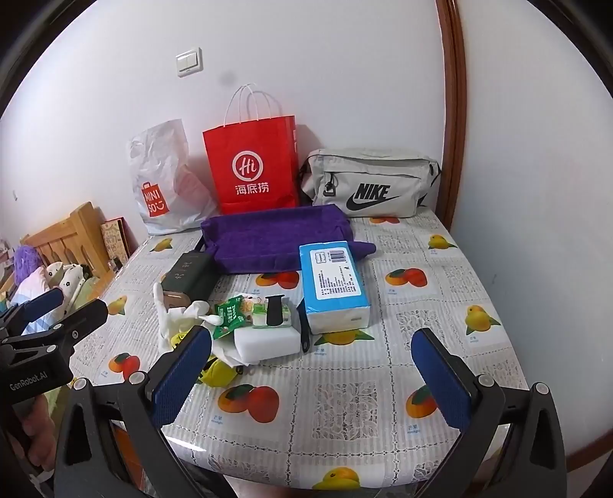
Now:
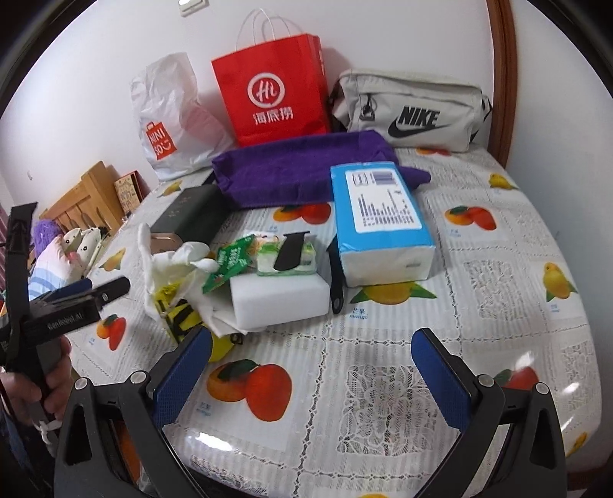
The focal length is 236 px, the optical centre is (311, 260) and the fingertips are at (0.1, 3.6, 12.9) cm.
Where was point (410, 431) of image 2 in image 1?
[360, 423]
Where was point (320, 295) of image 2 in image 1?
[294, 340]
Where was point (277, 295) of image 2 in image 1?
[266, 340]
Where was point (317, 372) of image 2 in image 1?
[295, 390]
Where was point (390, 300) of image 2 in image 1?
[342, 342]
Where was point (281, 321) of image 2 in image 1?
[269, 357]
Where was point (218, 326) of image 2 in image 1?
[228, 361]
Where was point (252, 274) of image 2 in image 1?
[249, 327]
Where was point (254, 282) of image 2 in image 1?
[250, 332]
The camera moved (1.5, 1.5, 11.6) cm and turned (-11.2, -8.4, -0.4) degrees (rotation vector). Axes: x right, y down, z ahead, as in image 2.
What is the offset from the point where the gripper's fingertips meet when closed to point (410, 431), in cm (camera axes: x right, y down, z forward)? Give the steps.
In image 1: (360, 423)
Lens distortion: significant, but it mostly cancels in the depth
With the camera's turn undone = (360, 423) rotated by (11.2, 8.4, 0.4) degrees = (389, 367)
Shift in y = 367 - 431 = -64 px
Pixels from centre = 367 - 260 = 107 px
Depth = (focal length × move down - pixels from centre × move ahead) / shift = (236 × 1.5 - 107 × 11.6) / (-64) = (354 - 1241.2) / (-64) = -887.2 / (-64) = 13.9 cm
Right of the camera ≈ 7.9 cm
Down from the camera ≈ 13.6 cm
From the fingertips = (right, down, depth) - fingertips = (7.9, 13.6, 13.9) - (0.1, 3.6, 12.9) = (7.8, 10.0, 1.0) cm
Would the fingertips close on that exact spot? no
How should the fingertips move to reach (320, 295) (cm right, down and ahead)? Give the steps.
In image 1: (294, 340)
Lens distortion: small
With the camera's turn undone = (294, 340) rotated by (11.2, 8.4, 0.4) degrees = (328, 291)
Shift in x = 328 - 320 = 8 px, too small to triangulate
Depth ≈ 19.7 cm
Right of the camera = (x - centre x) × depth / focal length = (320 - 311) × 19.7 / 236 = 0.8 cm
Down from the camera = (y - centre y) × depth / focal length = (295 - 260) × 19.7 / 236 = 2.9 cm
From the fingertips = (right, down, depth) - fingertips = (0.8, 2.9, 19.7) - (0.1, 3.6, 12.9) = (0.7, -0.7, 6.8) cm
Would the fingertips close on that exact spot? no
